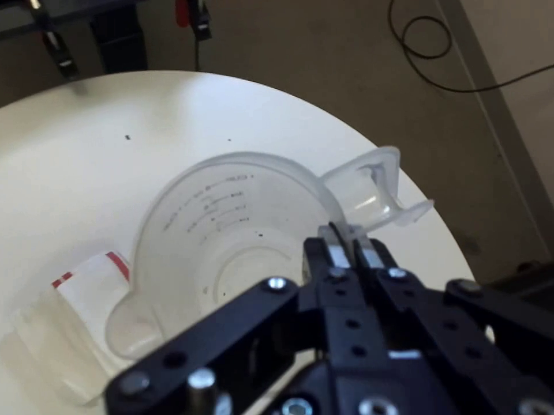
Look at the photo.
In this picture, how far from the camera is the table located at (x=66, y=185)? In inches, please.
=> Roughly 22.1 inches from the viewpoint.
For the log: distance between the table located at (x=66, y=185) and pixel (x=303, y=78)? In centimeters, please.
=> About 112.3 centimeters, straight-line.
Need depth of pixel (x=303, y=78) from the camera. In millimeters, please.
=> Somewhere near 1524 millimeters.
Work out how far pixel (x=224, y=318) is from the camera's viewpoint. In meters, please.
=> 0.106 meters, roughly.
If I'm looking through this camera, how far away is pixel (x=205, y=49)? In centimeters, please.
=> Approximately 147.7 centimeters.
